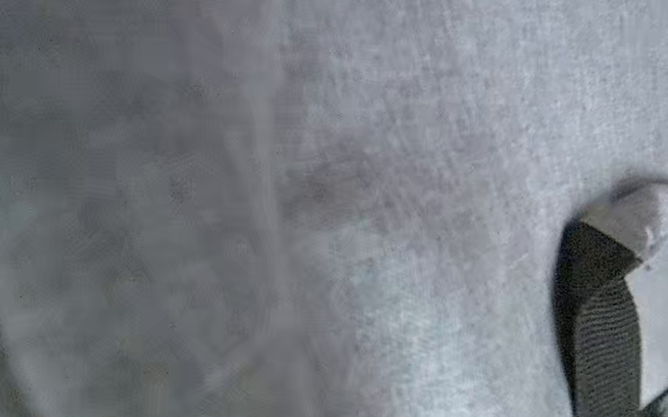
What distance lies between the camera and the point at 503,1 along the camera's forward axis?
5.79 inches

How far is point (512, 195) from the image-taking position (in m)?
0.144

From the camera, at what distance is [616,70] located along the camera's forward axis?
191 mm

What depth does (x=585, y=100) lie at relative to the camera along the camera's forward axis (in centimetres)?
17.4

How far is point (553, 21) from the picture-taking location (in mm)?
163

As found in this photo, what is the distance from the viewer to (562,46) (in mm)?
166

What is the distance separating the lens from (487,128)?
140 mm

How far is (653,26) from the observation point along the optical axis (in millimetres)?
218
